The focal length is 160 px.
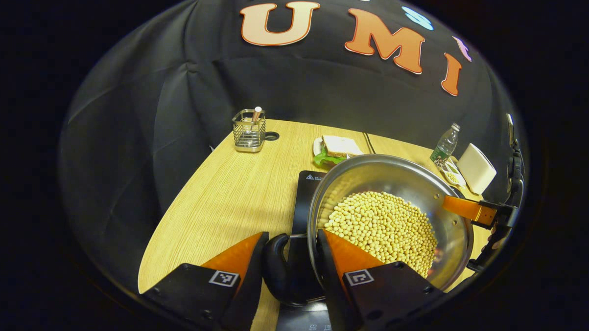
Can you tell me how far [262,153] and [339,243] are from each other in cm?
34.3

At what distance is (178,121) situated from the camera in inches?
20.79

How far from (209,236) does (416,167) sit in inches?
14.73

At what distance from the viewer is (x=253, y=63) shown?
1.610 feet

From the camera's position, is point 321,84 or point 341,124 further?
point 341,124

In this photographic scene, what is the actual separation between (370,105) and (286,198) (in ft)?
1.857

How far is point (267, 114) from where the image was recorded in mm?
661

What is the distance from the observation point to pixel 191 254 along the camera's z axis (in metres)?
0.167

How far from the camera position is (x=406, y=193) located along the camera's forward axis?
0.227 m

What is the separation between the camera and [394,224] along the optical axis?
0.183 m

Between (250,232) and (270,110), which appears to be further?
(270,110)

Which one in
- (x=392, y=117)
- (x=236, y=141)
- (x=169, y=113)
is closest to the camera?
(x=236, y=141)

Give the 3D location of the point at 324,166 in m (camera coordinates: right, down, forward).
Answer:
(0.076, 0.004, 0.386)

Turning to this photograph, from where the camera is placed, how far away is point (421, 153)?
1.684 ft

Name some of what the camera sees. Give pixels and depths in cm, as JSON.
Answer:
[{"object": "round stainless-steel pot", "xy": [388, 218], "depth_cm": 19.3}, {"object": "light wooden tabletop", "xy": [231, 193], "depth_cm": 28.6}, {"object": "flat black induction cooktop", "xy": [307, 193], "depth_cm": 25.7}]

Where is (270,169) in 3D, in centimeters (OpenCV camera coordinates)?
(-5.6, 1.2, 36.0)

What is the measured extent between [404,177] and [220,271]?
0.288m

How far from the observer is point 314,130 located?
55.5 cm
